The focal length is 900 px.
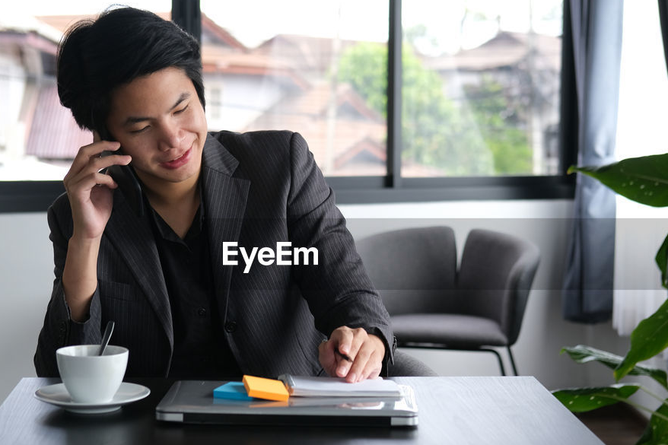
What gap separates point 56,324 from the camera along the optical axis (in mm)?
1649

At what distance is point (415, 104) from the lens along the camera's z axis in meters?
4.13

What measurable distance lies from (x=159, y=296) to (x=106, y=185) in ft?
0.79

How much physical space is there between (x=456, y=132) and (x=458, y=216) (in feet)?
1.36

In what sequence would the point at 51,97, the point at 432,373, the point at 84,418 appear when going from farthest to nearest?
the point at 51,97, the point at 432,373, the point at 84,418

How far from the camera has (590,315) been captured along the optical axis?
389cm

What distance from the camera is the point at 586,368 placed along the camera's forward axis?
4.21 meters

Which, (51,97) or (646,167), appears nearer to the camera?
(646,167)

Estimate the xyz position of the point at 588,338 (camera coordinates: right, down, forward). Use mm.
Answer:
(1178, 535, 4125)

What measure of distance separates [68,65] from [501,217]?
2662mm

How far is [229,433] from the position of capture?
1210 mm

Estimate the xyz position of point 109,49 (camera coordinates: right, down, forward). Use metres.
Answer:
(-0.43, -0.33, 1.72)

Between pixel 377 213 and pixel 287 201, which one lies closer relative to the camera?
pixel 287 201

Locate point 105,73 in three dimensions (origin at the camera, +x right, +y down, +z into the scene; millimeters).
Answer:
(-436, -284, 1731)

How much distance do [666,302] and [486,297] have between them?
130 cm

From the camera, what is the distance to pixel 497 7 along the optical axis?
417 centimetres

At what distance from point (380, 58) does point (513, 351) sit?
1.46 metres

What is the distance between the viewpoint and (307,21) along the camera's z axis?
3.99 meters

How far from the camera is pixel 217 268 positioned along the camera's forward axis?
5.90 feet

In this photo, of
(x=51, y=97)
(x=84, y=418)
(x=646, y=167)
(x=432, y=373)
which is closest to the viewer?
(x=84, y=418)

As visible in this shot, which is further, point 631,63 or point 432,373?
point 631,63

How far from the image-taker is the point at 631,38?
3715 millimetres

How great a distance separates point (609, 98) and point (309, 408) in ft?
9.72
